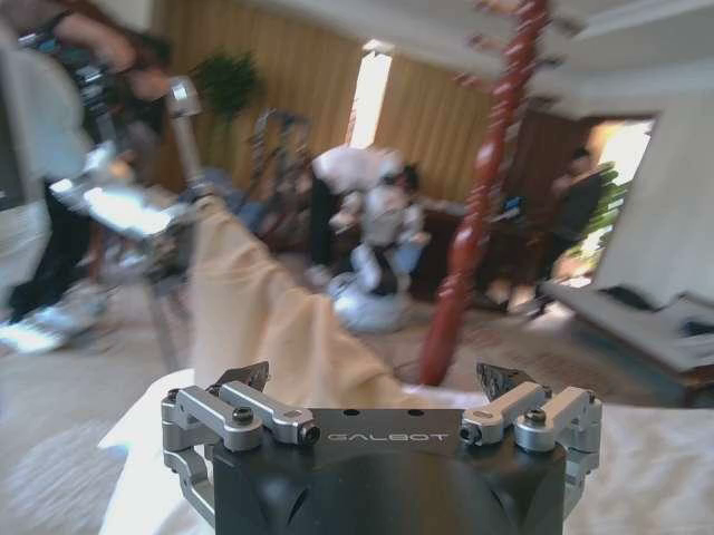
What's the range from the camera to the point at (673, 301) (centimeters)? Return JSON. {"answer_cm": 357.0}
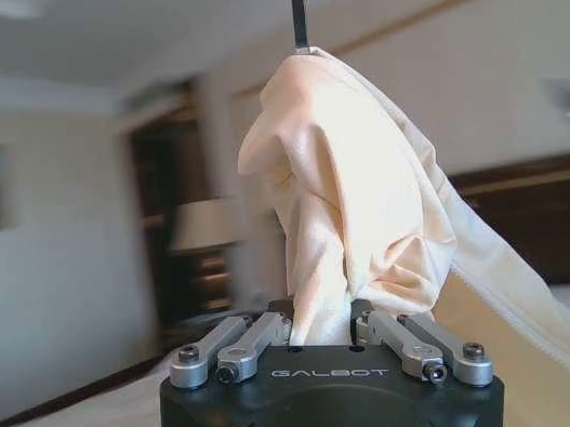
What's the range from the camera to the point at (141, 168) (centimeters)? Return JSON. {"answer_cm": 372.2}
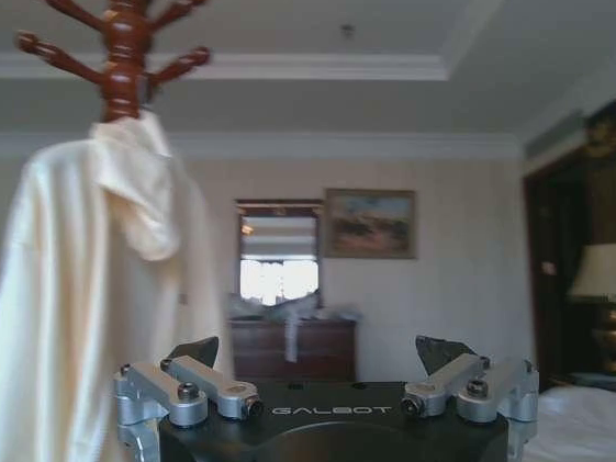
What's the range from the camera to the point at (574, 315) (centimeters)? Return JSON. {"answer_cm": 347.8}
